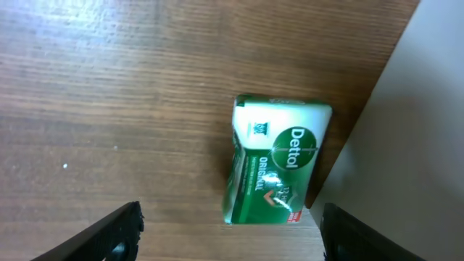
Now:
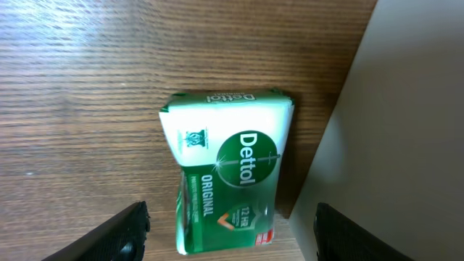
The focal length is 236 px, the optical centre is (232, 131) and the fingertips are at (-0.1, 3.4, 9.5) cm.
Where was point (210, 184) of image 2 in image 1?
[265, 165]
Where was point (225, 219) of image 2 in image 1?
[270, 195]
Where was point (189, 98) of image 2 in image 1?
[257, 99]
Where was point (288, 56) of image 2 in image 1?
[327, 74]
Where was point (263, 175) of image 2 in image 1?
[304, 163]
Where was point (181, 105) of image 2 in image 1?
[253, 103]
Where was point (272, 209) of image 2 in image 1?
[305, 192]
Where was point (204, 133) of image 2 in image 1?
[267, 125]
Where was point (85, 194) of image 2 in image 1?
[153, 169]
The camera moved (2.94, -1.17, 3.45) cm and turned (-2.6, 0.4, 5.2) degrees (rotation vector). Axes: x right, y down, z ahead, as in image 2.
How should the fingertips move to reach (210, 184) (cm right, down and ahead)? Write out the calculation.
In image 1: (265, 165)
Lens distortion: small
Corrected for the turn = (265, 165) rotated by (2.6, -0.4, -5.2) degrees = (266, 151)
Parallax in x = 266 - 210 = 56 px
Pixels from centre = 266 - 232 = 34 px
Depth = (focal length * move right - pixels from centre * move ahead) / parallax = (236 * 2.94 - 34 * 3.45) / 56 = (693.84 - 117.3) / 56 = 576.54 / 56 = 10.3 cm
Right of the camera = (x - centre x) * depth / focal length = (210 - 232) * 10.3 / 236 = -1.0 cm
Down from the camera = (y - centre y) * depth / focal length = (184 - 131) * 10.3 / 236 = 2.3 cm
Offset = (right, down, depth) - fingertips = (-1.0, 2.3, 10.3) - (-0.1, 3.4, 9.5) = (-0.9, -1.1, 0.8) cm
Is that point where the fingertips would close? maybe
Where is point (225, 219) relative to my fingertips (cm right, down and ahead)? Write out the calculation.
In image 1: (270, 195)
Lens distortion: small
Corrected for the turn = (270, 195) rotated by (2.6, -0.4, -5.2) degrees = (273, 180)
Parallax in x = 273 - 225 = 48 px
Pixels from centre = 273 - 232 = 41 px
Depth = (focal length * move right - pixels from centre * move ahead) / parallax = (236 * 2.94 - 41 * 3.45) / 48 = (693.84 - 141.45) / 48 = 552.39 / 48 = 11.5 cm
Right of the camera = (x - centre x) * depth / focal length = (225 - 232) * 11.5 / 236 = -0.3 cm
Down from the camera = (y - centre y) * depth / focal length = (219 - 131) * 11.5 / 236 = 4.3 cm
Offset = (right, down, depth) - fingertips = (-0.3, 4.3, 11.5) - (-0.1, 3.4, 9.5) = (-0.2, 0.9, 2.0) cm
Is that point where the fingertips would close? maybe
